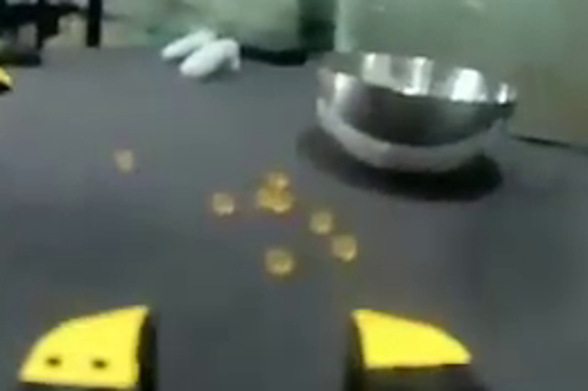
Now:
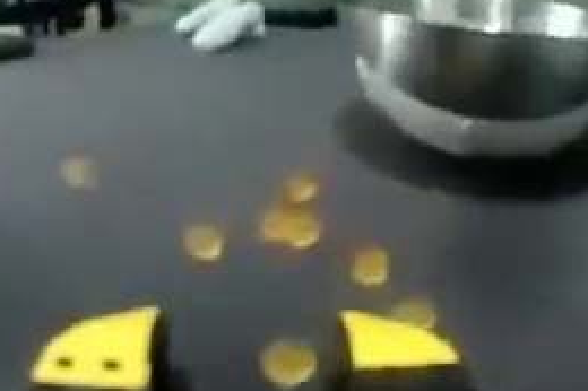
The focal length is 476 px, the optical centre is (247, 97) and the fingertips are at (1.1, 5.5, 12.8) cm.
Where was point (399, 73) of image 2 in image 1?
[344, 112]
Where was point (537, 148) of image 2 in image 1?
[431, 166]
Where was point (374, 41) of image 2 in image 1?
[329, 89]
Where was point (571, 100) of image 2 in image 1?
[455, 137]
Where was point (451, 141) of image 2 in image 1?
[375, 158]
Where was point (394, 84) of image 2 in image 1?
[341, 119]
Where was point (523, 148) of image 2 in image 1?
[420, 165]
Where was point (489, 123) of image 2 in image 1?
[401, 147]
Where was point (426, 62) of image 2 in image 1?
[363, 107]
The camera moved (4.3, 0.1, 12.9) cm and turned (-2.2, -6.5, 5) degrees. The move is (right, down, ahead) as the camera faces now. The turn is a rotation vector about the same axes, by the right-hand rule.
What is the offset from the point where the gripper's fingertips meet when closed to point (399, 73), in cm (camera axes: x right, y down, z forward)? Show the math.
In image 1: (344, 112)
Lens distortion: small
Without the rotation = (344, 112) rotated by (2.2, 6.5, -5) degrees = (402, 83)
Disparity in y = 83 − 73 = 10 px
Pixels from centre = 83 − 97 = -14 px
Depth = (focal length × move down − pixels from centre × move ahead) ÷ disparity = (476 × 0.1 − (-14) × 12.9) ÷ 10 = (47.6 − (-180.6)) ÷ 10 = 228.2 ÷ 10 = 22.8 cm
Right of the camera ≈ 7.5 cm
Down from the camera ≈ -1.2 cm
From the fingertips = (right, down, depth) − fingertips = (7.5, -1.2, 22.8) − (1.1, 5.5, 12.8) = (6.4, -6.7, 10.0) cm
Is that point where the fingertips would close? no
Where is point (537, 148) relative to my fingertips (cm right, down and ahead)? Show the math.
In image 1: (431, 166)
Lens distortion: too large to triangulate
Estimated depth ≈ 21.9 cm
Right of the camera ≈ 15.4 cm
Down from the camera ≈ 2.7 cm
From the fingertips = (right, down, depth) − fingertips = (15.4, 2.7, 21.9) − (1.1, 5.5, 12.8) = (14.3, -2.8, 9.1) cm
Is that point where the fingertips would close? no
